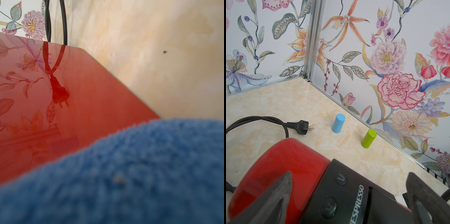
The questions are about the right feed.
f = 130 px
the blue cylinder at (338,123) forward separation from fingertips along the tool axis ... 0.27 metres
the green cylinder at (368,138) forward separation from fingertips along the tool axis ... 0.25 metres
